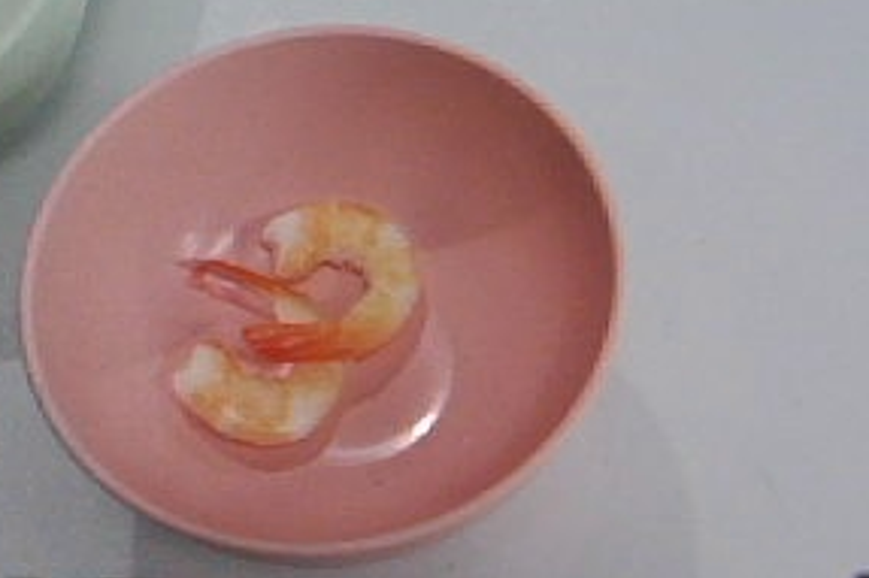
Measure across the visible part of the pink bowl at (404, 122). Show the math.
Physical size ~ 13.1 cm
Opposite edges: (22, 293), (619, 293)
Size in pixels = 619 - 22 = 597 px
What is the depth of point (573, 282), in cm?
34.6
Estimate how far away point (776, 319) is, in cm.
38.6
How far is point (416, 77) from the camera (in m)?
0.36
